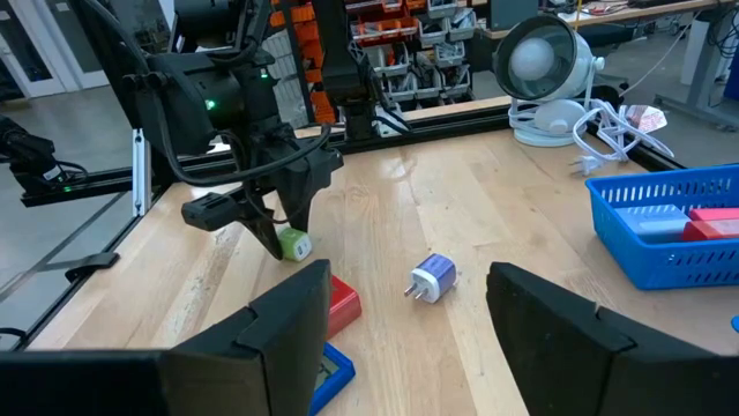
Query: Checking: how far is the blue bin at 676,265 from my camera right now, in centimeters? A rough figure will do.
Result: around 29 centimeters
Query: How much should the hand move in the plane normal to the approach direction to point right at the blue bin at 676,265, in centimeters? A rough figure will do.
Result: right: 23 centimeters and down: 9 centimeters
